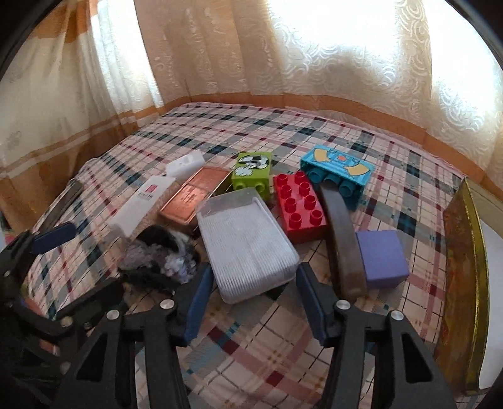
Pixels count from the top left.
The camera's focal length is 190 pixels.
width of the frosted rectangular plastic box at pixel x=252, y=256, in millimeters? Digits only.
52
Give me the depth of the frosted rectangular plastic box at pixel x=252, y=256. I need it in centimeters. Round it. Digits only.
12
